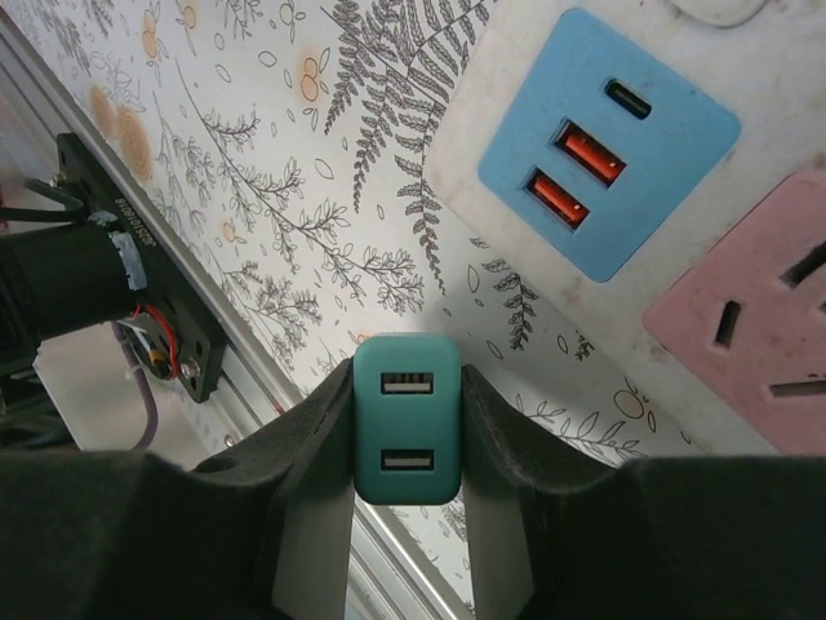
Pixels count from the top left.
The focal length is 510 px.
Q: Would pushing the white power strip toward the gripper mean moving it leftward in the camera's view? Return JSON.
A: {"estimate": "yes"}
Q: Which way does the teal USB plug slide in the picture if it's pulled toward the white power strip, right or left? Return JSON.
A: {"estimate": "right"}
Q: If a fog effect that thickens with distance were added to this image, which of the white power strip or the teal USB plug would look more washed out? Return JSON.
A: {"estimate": "the teal USB plug"}
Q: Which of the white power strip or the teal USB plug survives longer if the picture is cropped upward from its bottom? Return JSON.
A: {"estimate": "the white power strip"}
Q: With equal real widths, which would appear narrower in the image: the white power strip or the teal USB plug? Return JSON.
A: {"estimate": "the teal USB plug"}
